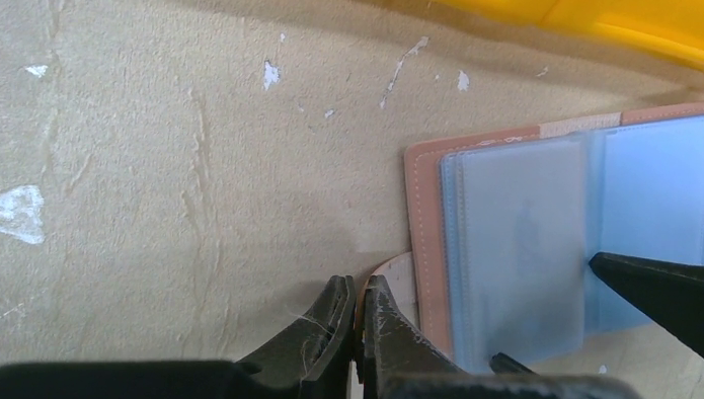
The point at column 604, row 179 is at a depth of 182 mm.
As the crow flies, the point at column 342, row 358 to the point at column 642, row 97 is 185 mm.
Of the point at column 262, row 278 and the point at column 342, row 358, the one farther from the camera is the point at column 262, row 278.
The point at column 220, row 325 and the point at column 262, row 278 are 22 mm apart.
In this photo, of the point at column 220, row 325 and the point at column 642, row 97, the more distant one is the point at column 642, row 97.
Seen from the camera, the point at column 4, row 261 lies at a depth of 134 mm.
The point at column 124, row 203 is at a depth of 140 mm.
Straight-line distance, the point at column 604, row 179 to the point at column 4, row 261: 219 mm.
